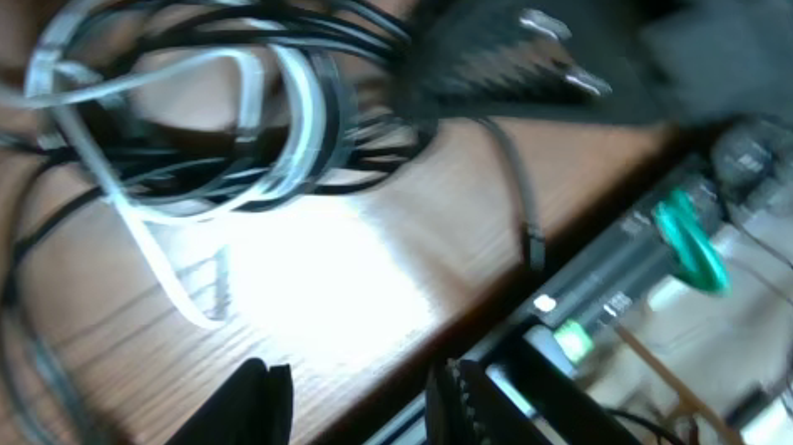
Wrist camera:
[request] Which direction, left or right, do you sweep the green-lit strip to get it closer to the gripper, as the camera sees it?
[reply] left
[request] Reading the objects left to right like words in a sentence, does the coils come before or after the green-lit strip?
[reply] before
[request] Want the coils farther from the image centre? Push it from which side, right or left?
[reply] right
